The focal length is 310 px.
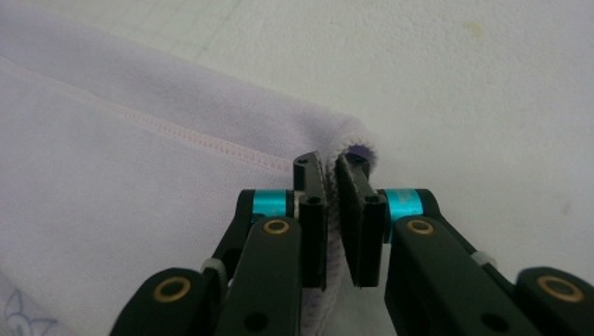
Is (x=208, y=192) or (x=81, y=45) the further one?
(x=81, y=45)

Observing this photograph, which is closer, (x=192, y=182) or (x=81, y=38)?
(x=192, y=182)

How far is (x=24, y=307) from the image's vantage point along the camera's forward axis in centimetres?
11.8

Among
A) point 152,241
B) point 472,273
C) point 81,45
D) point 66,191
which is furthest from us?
point 81,45

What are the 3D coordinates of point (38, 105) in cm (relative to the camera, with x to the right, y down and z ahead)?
(-15.0, -3.6, 17.5)

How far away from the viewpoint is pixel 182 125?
134mm

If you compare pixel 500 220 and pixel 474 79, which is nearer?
pixel 500 220

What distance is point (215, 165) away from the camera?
0.389 ft

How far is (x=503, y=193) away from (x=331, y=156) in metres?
0.061

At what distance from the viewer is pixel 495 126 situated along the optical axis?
4.52 inches

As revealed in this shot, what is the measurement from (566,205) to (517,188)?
14 mm

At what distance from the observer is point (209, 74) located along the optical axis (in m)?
0.144

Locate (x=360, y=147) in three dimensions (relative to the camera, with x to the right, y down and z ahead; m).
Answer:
(0.022, -0.007, 0.105)

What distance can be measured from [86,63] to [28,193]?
0.081 m

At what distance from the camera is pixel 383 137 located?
122mm

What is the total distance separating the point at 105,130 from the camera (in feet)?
0.492

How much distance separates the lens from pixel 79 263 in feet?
0.379

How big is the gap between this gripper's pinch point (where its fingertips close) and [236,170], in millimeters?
32

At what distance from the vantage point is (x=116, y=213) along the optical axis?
120mm

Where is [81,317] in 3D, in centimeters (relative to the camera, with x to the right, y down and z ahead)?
(-8.2, 5.7, 11.6)

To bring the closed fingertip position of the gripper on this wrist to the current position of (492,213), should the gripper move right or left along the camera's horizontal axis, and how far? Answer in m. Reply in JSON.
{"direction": "right", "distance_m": 0.057}

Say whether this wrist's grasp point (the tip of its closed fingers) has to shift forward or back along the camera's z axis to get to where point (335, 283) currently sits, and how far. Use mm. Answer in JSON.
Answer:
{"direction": "back", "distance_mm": 25}

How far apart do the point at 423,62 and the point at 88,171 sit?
158 millimetres

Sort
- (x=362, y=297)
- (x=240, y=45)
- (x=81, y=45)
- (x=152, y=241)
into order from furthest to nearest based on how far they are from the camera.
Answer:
(x=81, y=45) > (x=240, y=45) > (x=152, y=241) > (x=362, y=297)

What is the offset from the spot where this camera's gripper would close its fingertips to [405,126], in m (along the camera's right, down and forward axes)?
(0.035, -0.023, 0.010)

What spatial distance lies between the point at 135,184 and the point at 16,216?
0.220 feet

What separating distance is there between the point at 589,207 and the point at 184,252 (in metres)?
0.134
